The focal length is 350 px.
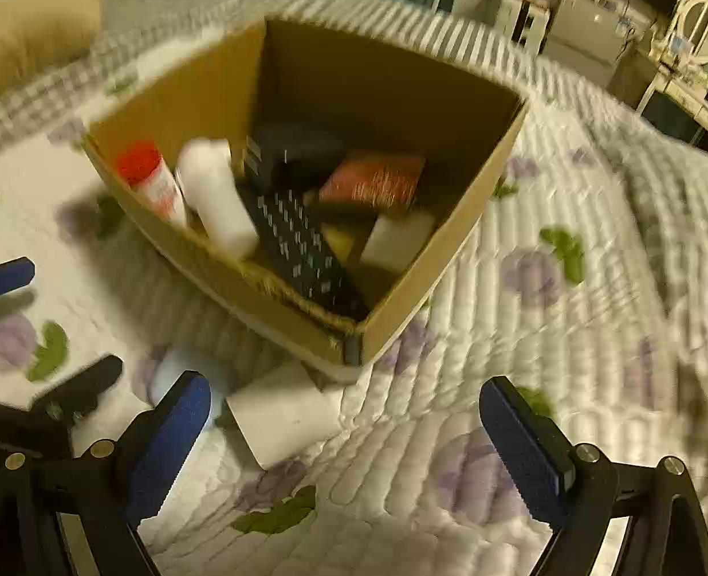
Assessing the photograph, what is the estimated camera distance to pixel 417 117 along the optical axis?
0.239m

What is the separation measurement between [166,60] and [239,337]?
0.374 metres

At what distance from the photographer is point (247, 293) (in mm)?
139

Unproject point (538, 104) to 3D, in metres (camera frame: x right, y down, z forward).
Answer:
(0.229, -0.222, 0.348)

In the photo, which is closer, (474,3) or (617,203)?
(617,203)

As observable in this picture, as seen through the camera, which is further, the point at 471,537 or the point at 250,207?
the point at 250,207

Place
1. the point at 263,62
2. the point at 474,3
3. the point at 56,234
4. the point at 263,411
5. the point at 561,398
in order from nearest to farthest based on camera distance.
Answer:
the point at 561,398 < the point at 263,411 < the point at 56,234 < the point at 263,62 < the point at 474,3

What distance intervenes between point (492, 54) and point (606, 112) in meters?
0.199

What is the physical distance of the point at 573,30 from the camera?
1.154 meters

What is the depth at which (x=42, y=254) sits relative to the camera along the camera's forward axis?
19.4 centimetres

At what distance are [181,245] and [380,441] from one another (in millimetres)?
138

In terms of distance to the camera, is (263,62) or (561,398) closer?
(561,398)

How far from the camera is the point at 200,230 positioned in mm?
243

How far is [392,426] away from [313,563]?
8.8cm

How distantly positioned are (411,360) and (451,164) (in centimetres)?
15.1

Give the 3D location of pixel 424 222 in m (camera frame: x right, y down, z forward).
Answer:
(0.048, -0.045, 0.236)

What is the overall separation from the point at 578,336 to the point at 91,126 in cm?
32.4

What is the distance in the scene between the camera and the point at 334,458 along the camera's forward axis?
0.590 feet

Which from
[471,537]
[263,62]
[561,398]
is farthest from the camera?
[263,62]

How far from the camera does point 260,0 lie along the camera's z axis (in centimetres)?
45.1

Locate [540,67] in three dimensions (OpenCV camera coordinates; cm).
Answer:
(29.8, -34.4, 42.0)

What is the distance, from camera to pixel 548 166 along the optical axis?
10.65 inches

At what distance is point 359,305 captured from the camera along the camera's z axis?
0.707ft
